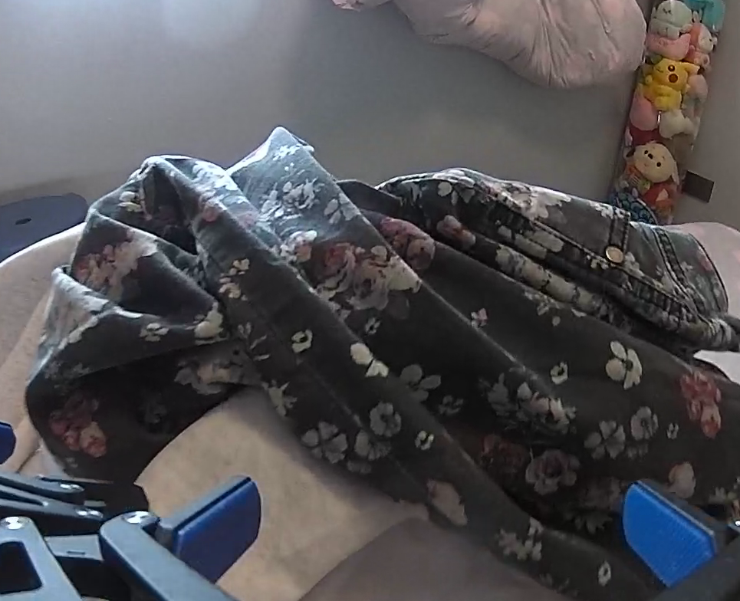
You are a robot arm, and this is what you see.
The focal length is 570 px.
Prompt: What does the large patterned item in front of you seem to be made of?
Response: Woven fabric, possibly denim.

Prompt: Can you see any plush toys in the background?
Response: Yes, several.

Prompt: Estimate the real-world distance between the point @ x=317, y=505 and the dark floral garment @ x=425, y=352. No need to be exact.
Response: They're about 7 cm apart.

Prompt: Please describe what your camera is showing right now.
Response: A dark garment with a floral print lies crumpled on a pale, soft-looking surface in front of a grey wall, with plush toys at the upper right and blue-tipped gripper jaws at the bottom.

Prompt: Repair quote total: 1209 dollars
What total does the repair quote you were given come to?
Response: 1209 dollars

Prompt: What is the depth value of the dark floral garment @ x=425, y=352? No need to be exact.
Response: Roughly 20 cm from the viewpoint.

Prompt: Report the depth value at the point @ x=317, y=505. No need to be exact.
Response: The depth is 20 cm.

